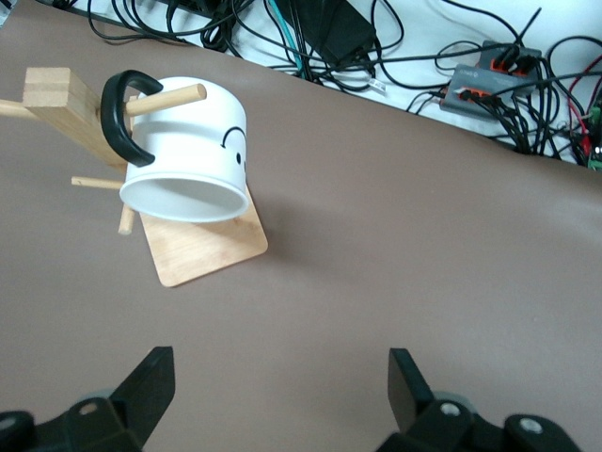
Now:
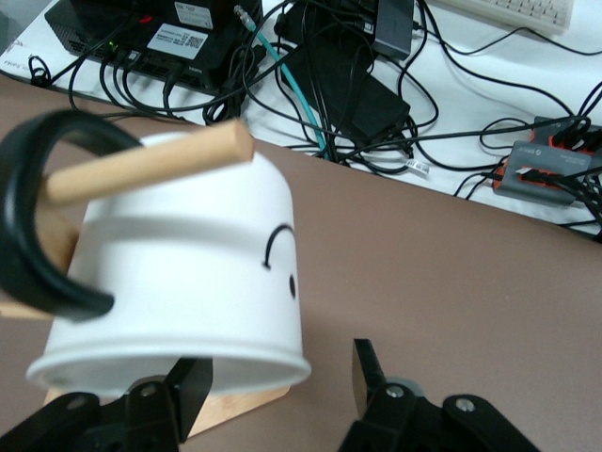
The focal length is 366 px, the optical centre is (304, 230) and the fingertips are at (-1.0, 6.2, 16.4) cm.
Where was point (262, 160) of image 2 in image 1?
[223, 93]
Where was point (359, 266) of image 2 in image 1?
[322, 164]
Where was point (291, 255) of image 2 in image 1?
[240, 144]
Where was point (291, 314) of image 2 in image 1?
[236, 172]
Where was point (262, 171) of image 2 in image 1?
[222, 100]
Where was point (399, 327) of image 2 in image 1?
[347, 210]
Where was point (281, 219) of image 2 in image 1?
[234, 124]
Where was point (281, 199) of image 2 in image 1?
[235, 113]
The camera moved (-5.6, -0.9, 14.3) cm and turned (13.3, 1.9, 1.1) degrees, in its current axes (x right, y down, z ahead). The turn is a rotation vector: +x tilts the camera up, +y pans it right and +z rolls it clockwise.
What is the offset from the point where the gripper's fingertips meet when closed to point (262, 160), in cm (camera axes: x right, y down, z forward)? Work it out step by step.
Match in image 1: (223, 93)
Lens distortion: small
Without the rotation = (223, 93) rotated by (-13.3, -1.9, -1.1) degrees = (213, 185)
Disparity in x = 213 - 262 = -49 px
Pixels from centre = 213 - 304 = -91 px
Depth = (focal length * move right - pixels from centre * move ahead) / disparity = (366 * (-5.6) - (-91) * 14.3) / (-49) = (-2049.6 - (-1301.3)) / (-49) = -748.3 / (-49) = 15.3 cm
Right of the camera = (x - centre x) * depth / focal length = (262 - 304) * 15.3 / 366 = -1.8 cm
Down from the camera = (y - centre y) * depth / focal length = (160 - 230) * 15.3 / 366 = -2.9 cm
Offset = (right, down, depth) - fingertips = (-1.8, -2.9, 15.3) - (-1.0, 6.2, 16.4) = (-0.8, -9.1, -1.1) cm
Between the fingers? no
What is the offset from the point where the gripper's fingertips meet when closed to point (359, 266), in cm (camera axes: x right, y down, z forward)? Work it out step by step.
Match in image 1: (322, 164)
Lens distortion: small
Without the rotation = (322, 164) rotated by (-13.3, -1.9, -1.1) degrees = (309, 249)
Disparity in x = 309 - 359 = -50 px
Pixels from centre = 309 - 304 = 5 px
Depth = (focal length * move right - pixels from centre * move ahead) / disparity = (366 * (-5.6) - 5 * 14.3) / (-50) = (-2049.6 - 71.5) / (-50) = -2121.1 / (-50) = 42.4 cm
Right of the camera = (x - centre x) * depth / focal length = (359 - 304) * 42.4 / 366 = 6.4 cm
Down from the camera = (y - centre y) * depth / focal length = (266 - 230) * 42.4 / 366 = 4.2 cm
Offset = (right, down, depth) - fingertips = (6.4, 4.2, 42.4) - (-1.0, 6.2, 16.4) = (7.4, -2.0, 26.0) cm
Between the fingers? no
